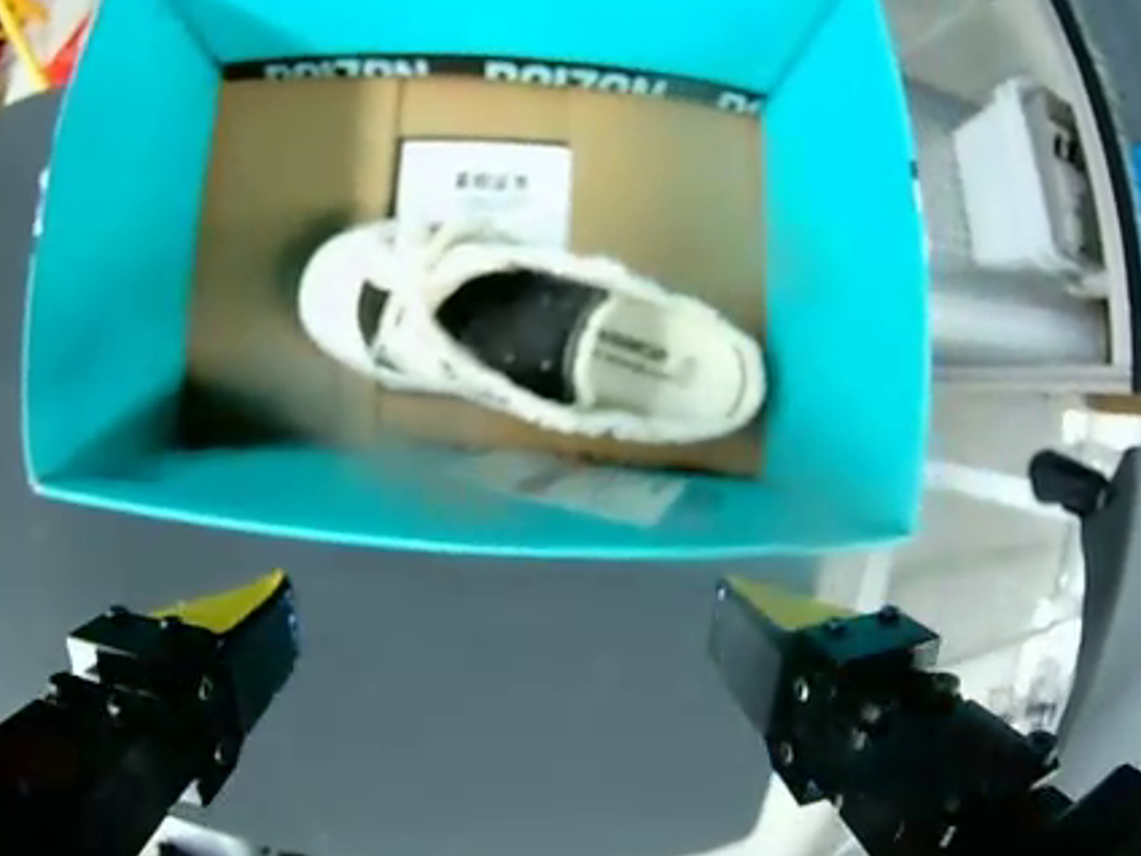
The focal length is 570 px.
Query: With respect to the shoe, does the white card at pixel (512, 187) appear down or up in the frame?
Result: up
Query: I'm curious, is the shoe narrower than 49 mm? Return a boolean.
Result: false
